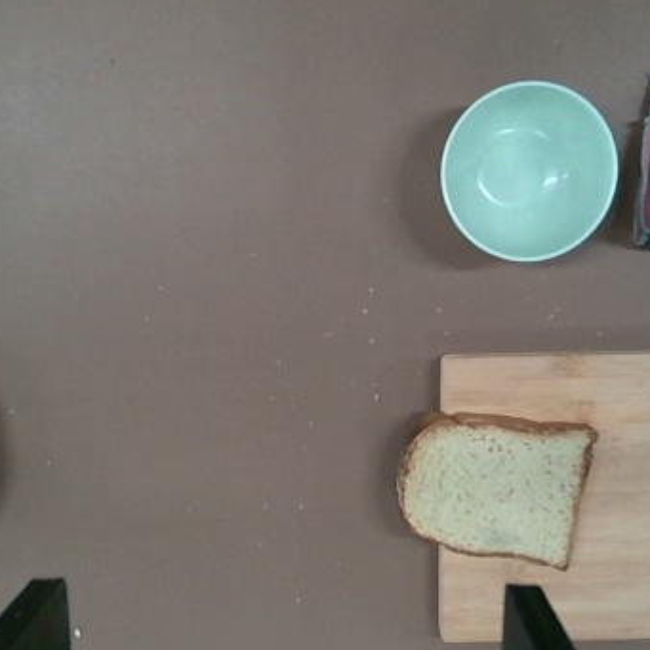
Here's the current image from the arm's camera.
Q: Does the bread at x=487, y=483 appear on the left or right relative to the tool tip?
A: From what I can see, right.
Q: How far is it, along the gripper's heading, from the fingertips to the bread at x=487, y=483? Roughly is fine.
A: Close to 39 cm.
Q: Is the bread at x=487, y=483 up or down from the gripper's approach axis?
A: Shift down.
